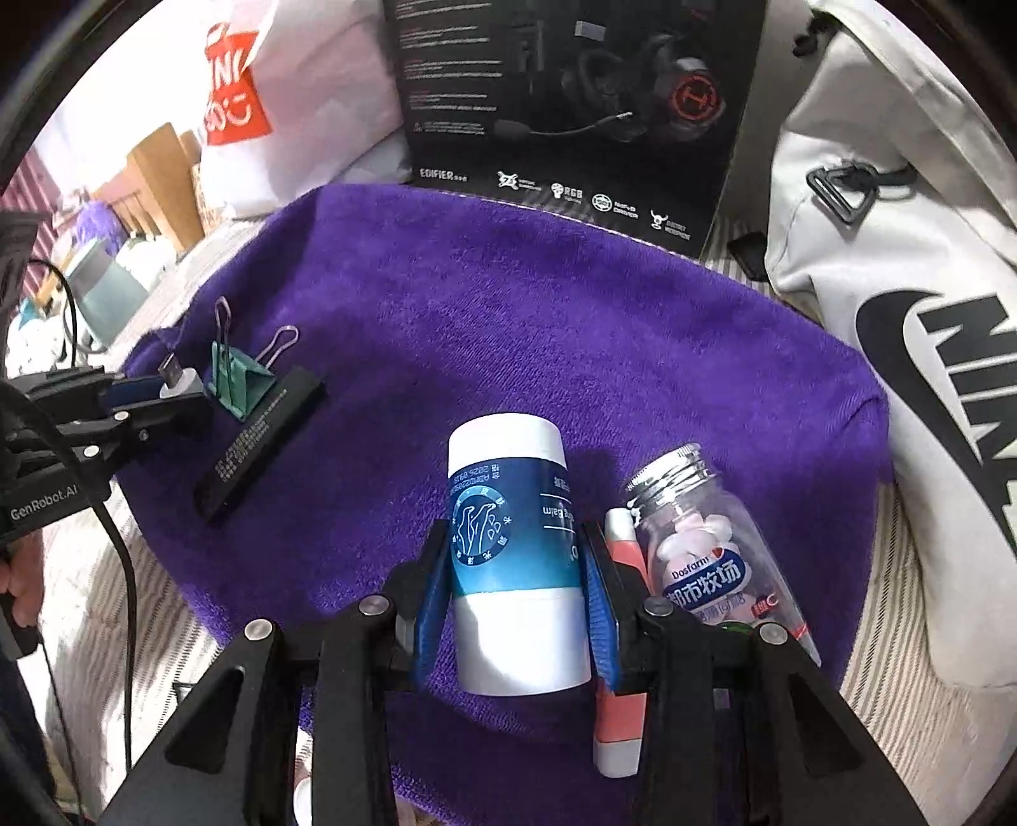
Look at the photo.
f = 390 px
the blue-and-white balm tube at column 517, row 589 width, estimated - 0.032 m.
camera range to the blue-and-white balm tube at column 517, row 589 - 0.086 m.
